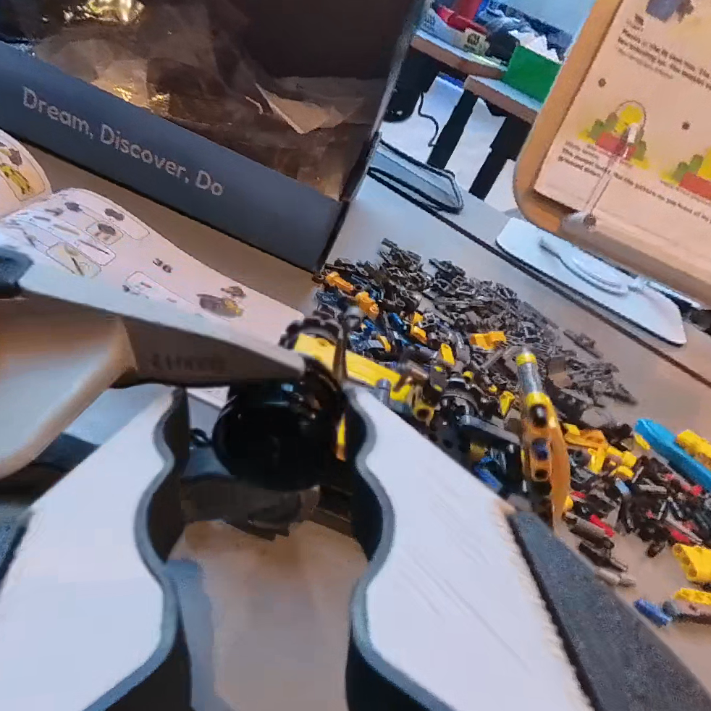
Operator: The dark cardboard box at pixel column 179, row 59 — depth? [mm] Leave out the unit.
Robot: 467
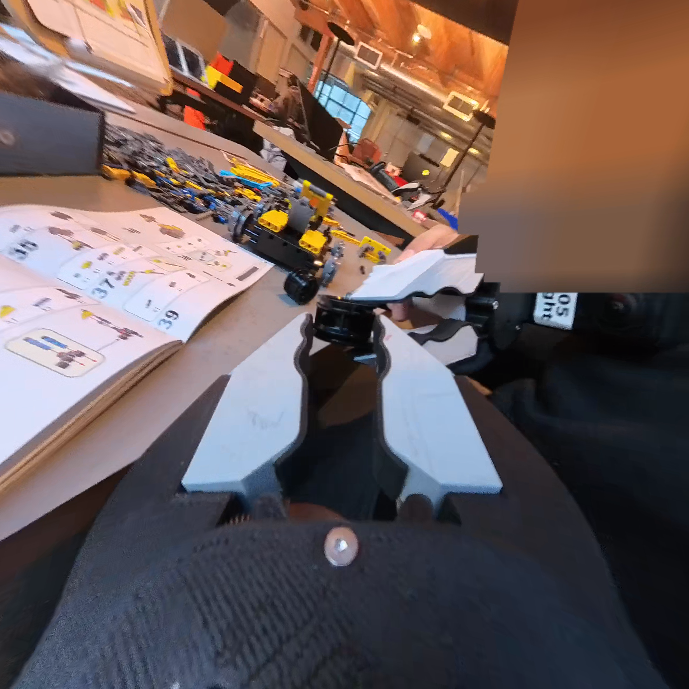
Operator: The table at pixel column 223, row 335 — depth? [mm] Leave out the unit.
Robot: 198
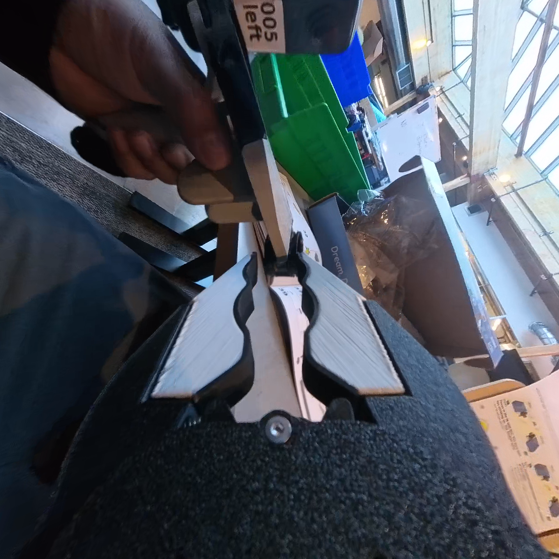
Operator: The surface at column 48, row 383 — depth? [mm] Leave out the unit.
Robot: 171
